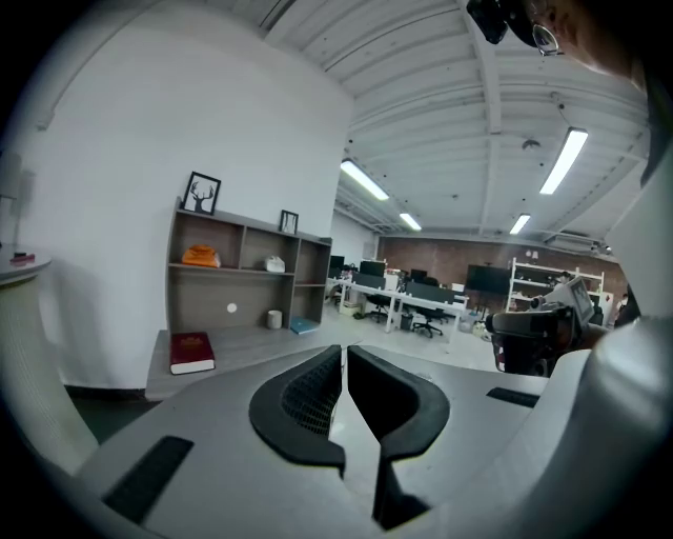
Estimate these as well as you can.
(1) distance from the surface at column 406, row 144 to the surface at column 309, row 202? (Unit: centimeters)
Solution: approx 182.2 cm
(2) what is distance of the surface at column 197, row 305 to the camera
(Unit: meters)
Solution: About 0.623 m from the camera.
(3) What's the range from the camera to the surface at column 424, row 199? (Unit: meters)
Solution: Its depth is about 3.255 m.
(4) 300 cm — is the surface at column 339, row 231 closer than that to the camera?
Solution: no
